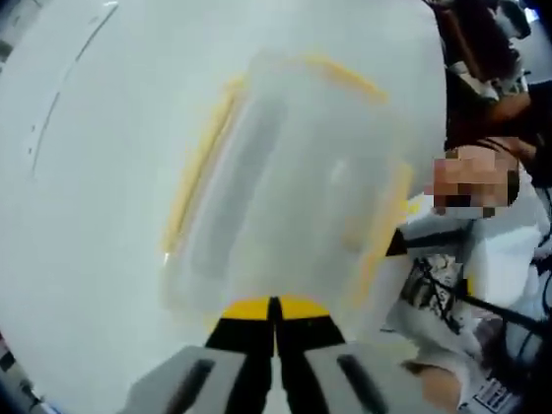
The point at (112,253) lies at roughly 17 cm from the camera.
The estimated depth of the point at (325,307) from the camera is 21 cm.
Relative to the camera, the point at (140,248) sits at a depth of 17 cm.
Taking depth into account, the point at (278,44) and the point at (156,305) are 31 cm apart.
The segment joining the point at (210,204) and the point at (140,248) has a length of 9 cm.
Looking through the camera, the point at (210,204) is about 18 cm away.
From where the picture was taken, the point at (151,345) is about 18 cm away.
